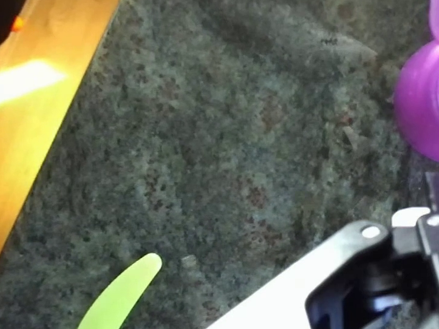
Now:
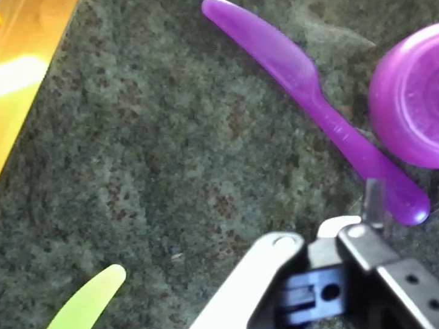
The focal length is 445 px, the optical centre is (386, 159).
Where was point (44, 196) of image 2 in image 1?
[84, 187]
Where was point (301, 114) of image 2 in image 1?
[331, 108]
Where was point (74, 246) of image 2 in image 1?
[112, 235]
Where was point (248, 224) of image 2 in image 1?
[279, 214]
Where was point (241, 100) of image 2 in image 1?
[274, 95]
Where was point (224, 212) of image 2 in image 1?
[256, 202]
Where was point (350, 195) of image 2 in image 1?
[377, 186]
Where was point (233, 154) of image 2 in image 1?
[266, 147]
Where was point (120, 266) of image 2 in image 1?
[156, 255]
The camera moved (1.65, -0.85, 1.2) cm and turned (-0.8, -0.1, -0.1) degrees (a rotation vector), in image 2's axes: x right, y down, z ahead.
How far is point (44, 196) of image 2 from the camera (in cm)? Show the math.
Match in image 1: (84, 187)
Lens distortion: small
Corrected for the turn = (84, 187) rotated by (0.8, 0.1, 0.1) degrees = (85, 180)
Disparity in x = 85 - 44 = 41 px
Pixels from centre = 85 - 386 = -301 px
Depth = (focal length * move right - pixels from centre * move ahead) / disparity = (445 * 1.65 - (-301) * 1.2) / 41 = (734.25 - (-361.2)) / 41 = 1095.45 / 41 = 26.7 cm
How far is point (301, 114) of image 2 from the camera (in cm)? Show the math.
Match in image 1: (331, 108)
Lens distortion: small
Corrected for the turn = (331, 108) rotated by (0.8, 0.1, 0.1) degrees = (332, 102)
Disparity in x = 332 - 301 = 31 px
Pixels from centre = 332 - 386 = -54 px
Depth = (focal length * move right - pixels from centre * move ahead) / disparity = (445 * 1.65 - (-54) * 1.2) / 31 = (734.25 - (-64.8)) / 31 = 799.05 / 31 = 25.8 cm
